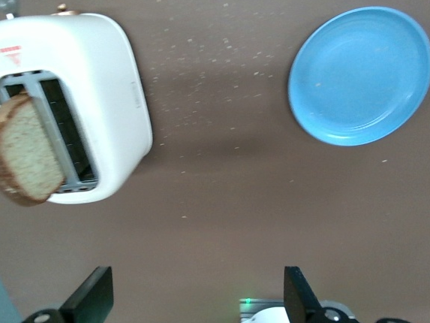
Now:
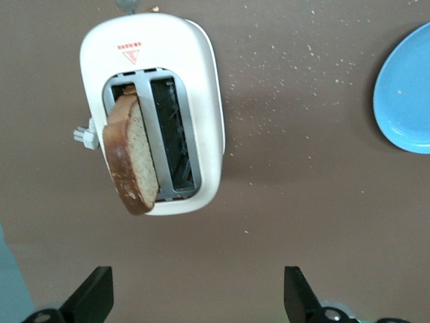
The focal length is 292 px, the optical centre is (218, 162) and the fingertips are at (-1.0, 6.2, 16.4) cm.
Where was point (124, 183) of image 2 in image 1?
[0, 180]
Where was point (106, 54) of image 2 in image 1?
out of view
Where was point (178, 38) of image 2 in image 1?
[59, 41]
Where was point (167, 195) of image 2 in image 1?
[72, 186]
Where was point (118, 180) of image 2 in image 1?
out of view
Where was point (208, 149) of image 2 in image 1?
[102, 145]
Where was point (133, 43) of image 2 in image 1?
[14, 47]
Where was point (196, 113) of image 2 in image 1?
[85, 112]
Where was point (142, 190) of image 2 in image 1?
[27, 184]
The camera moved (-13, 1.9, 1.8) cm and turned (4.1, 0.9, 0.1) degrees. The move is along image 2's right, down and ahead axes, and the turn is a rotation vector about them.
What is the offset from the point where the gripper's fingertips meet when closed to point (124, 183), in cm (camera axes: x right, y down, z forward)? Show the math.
In image 1: (0, 180)
Lens distortion: small
Without the rotation = (0, 180) rotated by (-4.1, -0.9, -0.1) degrees = (-9, 202)
Parallax in x = -9 − 124 = -133 px
Pixels from centre = -9 − 218 = -227 px
Depth = (focal length × move right − pixels from centre × move ahead) ÷ parallax = (292 × (-13) − (-227) × 1.8) ÷ (-133) = (-3796 − (-408.6)) ÷ (-133) = -3387.4 ÷ (-133) = 25.5 cm
Right of the camera = (x − centre x) × depth ÷ focal length = (124 − 218) × 25.5 ÷ 292 = -8.2 cm
Down from the camera = (y − centre y) × depth ÷ focal length = (183 − 162) × 25.5 ÷ 292 = 1.8 cm
Offset = (right, down, depth) − fingertips = (-8.2, 1.8, 25.5) − (-1.0, 6.2, 16.4) = (-7.2, -4.4, 9.1) cm
Is that point where the fingertips would close? no
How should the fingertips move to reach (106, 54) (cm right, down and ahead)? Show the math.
In image 1: out of view, so can't triangulate
Estimated depth ≈ 28.3 cm
Right of the camera ≈ -11.0 cm
Down from the camera ≈ -10.6 cm
Offset = (right, down, depth) − fingertips = (-11.0, -10.6, 28.3) − (-1.0, 6.2, 16.4) = (-10.0, -16.8, 11.9) cm
Is that point where the fingertips would close? no
